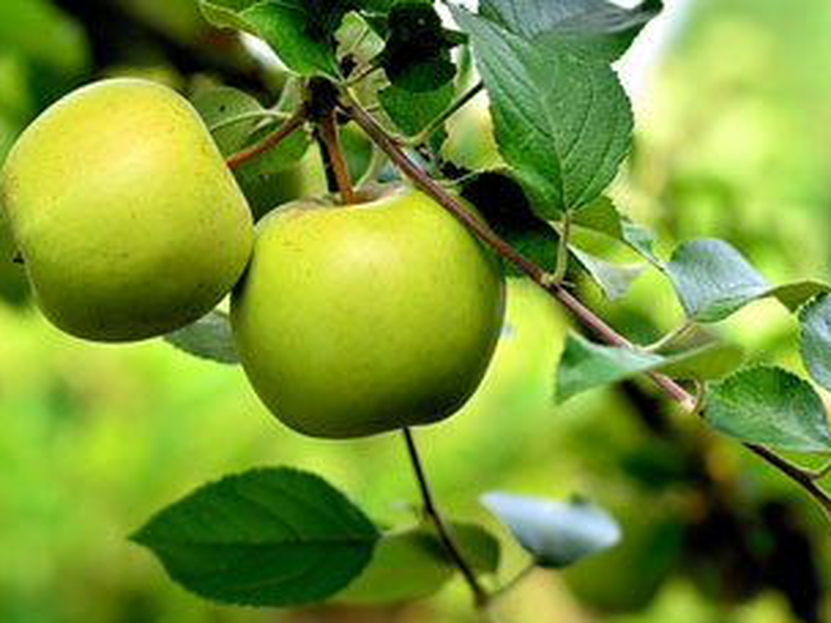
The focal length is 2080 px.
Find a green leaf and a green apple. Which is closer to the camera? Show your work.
Green leaf: at (263, 539), depth ≈ 61.6 cm
Green apple: at (367, 312), depth ≈ 50.9 cm
Comparison: 50.9 < 61.6
Answer: green apple
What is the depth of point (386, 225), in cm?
51.4
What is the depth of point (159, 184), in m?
0.51
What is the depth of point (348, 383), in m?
0.51
